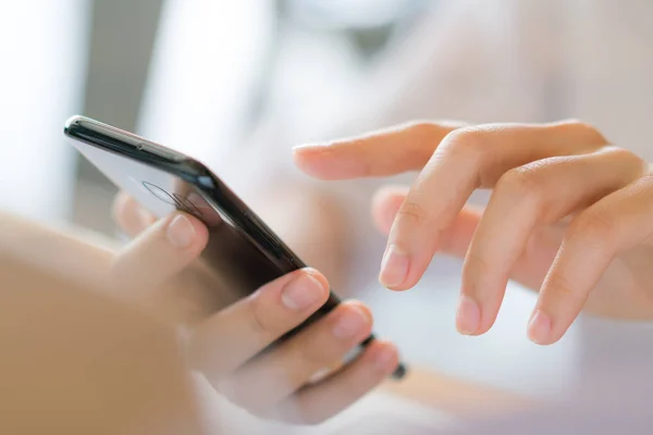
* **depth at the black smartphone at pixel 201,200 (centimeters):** 30.3
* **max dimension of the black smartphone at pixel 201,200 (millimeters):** 145
